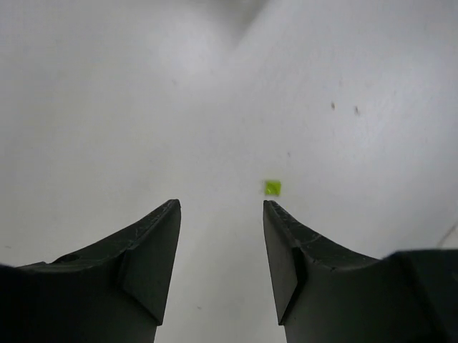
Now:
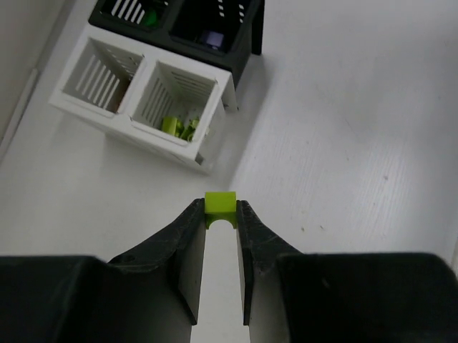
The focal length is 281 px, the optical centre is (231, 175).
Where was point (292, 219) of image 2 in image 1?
[324, 88]
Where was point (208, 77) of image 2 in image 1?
out of view
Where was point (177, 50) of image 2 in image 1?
out of view
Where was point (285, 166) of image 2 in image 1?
[338, 11]
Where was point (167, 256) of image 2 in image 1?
on the gripper
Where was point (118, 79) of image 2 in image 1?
out of view
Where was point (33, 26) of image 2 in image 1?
out of view
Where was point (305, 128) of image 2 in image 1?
out of view
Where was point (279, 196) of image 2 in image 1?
[317, 52]
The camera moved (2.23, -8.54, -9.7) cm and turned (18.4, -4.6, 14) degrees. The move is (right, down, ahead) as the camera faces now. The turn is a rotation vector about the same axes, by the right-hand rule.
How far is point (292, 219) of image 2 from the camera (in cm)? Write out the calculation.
Same point in image 1: (324, 88)
Lens distortion: small
Without the rotation = (324, 88) rotated by (-18.4, 4.6, -14) degrees = (331, 157)
Shift in y = 157 - 219 = -62 px
Pixels from centre = 157 - 175 = -18 px
Depth = (focal length × move down - pixels from centre × move ahead) / shift = (281 × (-8.54) - (-18) × (-9.7)) / (-62) = (-2399.74 - 174.6) / (-62) = -2574.34 / (-62) = 41.5 cm
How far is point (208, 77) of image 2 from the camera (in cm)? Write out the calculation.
Same point in image 1: out of view, so can't triangulate
Depth ≈ 30.9 cm
